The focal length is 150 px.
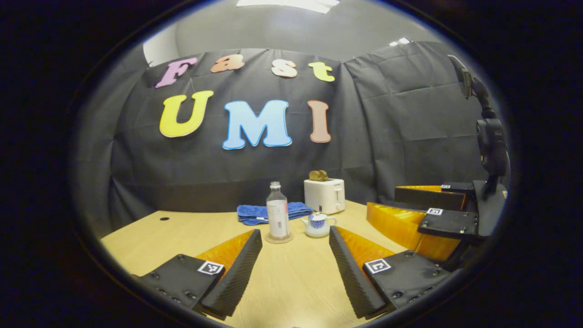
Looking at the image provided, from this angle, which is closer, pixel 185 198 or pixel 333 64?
pixel 185 198

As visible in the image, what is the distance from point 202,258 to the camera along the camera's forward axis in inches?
2.67

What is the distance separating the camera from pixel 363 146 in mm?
891

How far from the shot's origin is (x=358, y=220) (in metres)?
0.52

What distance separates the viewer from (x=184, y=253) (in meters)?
0.27

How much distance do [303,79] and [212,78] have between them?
2.118 ft

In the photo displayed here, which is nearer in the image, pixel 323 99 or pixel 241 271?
pixel 241 271

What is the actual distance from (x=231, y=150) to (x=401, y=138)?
3.346 ft

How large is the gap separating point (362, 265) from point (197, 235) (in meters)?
0.57

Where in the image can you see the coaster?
(278, 238)

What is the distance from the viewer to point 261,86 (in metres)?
0.78

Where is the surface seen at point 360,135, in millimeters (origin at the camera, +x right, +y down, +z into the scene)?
(474, -252, 895)

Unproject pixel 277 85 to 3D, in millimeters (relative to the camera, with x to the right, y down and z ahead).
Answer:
(-90, -610, 812)

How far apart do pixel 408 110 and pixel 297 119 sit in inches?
31.75

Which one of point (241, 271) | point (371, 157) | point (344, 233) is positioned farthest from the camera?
point (371, 157)

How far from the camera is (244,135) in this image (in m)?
0.73

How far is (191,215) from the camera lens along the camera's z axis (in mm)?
613

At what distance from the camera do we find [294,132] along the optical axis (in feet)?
2.65

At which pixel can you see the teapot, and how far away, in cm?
(317, 225), 42.1 cm
